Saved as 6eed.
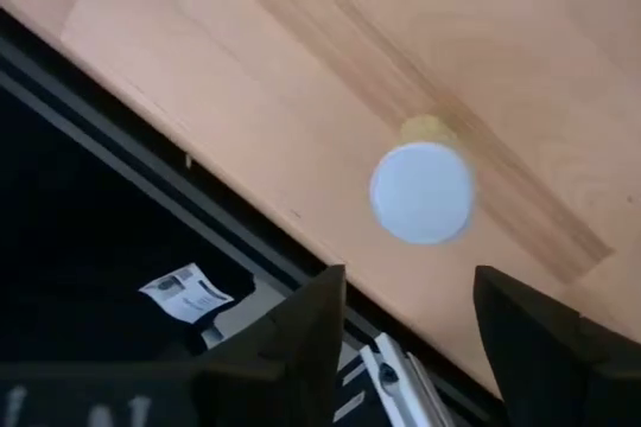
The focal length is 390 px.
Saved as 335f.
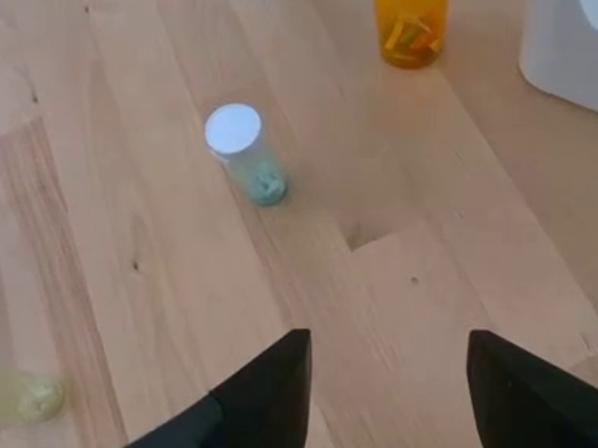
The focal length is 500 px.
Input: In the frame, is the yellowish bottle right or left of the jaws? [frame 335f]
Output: right
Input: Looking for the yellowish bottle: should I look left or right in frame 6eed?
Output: right
